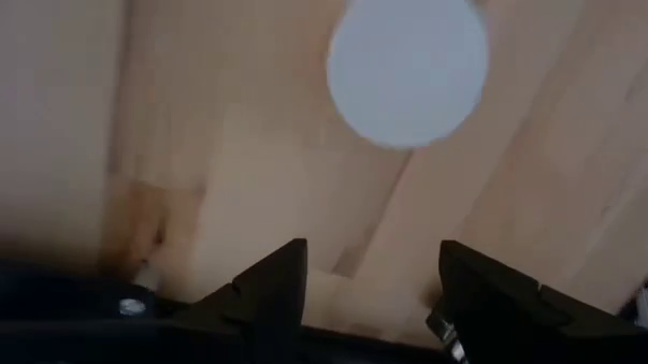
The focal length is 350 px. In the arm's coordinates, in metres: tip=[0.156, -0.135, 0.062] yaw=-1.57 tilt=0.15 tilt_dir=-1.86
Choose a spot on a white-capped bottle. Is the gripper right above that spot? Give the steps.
White-capped bottle: pixel (407, 69)
Spot straight below the gripper: (345, 178)
Error right in the picture ≈ 0.008 m
Error up in the picture ≈ 0.056 m
Picture right, in the arm's axes = (cos(yaw), sin(yaw)) = (cos(-1.57), sin(-1.57)) = (0.001, -1.000)
Picture up, in the arm's axes = (-sin(yaw), cos(yaw)) = (1.000, 0.001)
Move = error right × picture right + error up × picture up = 0.008 × (0.001, -1.000) + 0.056 × (1.000, 0.001) = (0.056, -0.008) m
Goal = tip + move = (0.156, -0.135) + (0.056, -0.008) = (0.212, -0.143) m
Distance to move = √(0.056² + (-0.008)²) = 0.057 m
Lined up (within 0.02 m)? 0.057 ≥ 0.02, so no
